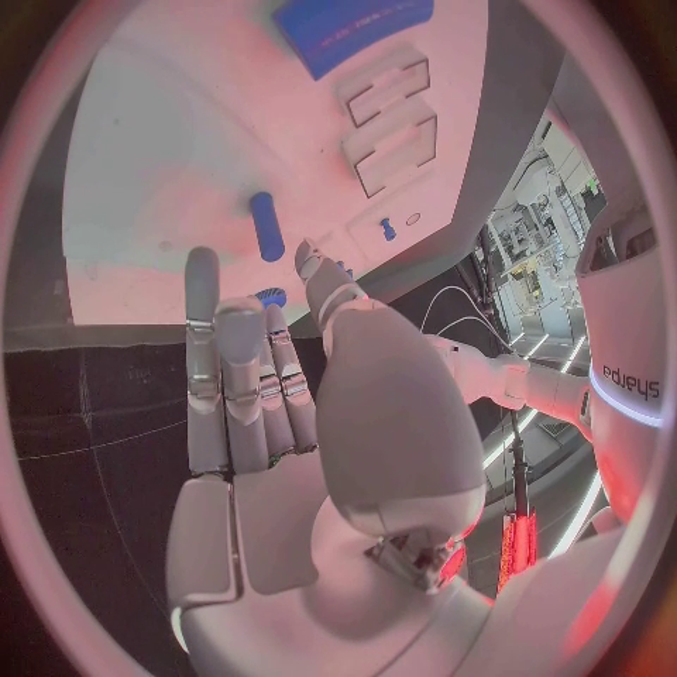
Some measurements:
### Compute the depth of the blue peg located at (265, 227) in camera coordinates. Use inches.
roughly 4.3 in

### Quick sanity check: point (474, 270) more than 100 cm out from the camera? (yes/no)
no

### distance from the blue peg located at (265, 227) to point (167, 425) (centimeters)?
roughly 80.6 cm

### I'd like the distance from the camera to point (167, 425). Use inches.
roughly 21.3 in

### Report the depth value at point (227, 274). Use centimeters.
roughly 18.7 cm

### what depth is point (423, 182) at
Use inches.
roughly 6.8 in

